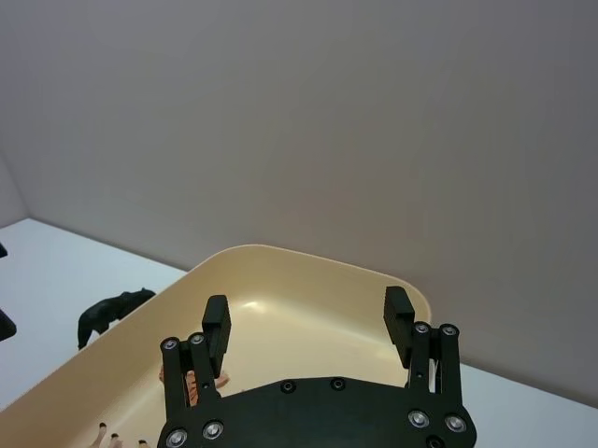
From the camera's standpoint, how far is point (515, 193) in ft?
0.88

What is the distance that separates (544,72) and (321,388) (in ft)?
0.76

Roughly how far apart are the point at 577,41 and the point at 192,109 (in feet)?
1.07

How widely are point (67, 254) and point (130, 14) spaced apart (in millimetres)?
418

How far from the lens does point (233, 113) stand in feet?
1.19

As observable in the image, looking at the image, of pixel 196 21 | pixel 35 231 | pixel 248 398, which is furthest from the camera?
pixel 35 231

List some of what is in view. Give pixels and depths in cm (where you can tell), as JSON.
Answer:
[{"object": "black toy", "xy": [113, 315]}, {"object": "box wall", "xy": [299, 271], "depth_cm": 41.5}]

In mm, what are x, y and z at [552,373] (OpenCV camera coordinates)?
(227, 133, 325)

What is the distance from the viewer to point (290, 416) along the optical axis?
0.10 metres

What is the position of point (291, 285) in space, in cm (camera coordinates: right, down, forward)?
(-0.8, 7.1, 42.9)

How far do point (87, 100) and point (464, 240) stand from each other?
1.566ft

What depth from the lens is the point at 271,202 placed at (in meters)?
0.40

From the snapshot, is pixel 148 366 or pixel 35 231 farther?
pixel 35 231

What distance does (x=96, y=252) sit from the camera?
609 millimetres

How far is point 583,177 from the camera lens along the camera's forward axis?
24.0 centimetres

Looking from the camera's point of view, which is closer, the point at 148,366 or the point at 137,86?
the point at 148,366

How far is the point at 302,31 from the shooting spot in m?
0.29

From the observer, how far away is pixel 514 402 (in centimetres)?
32.2
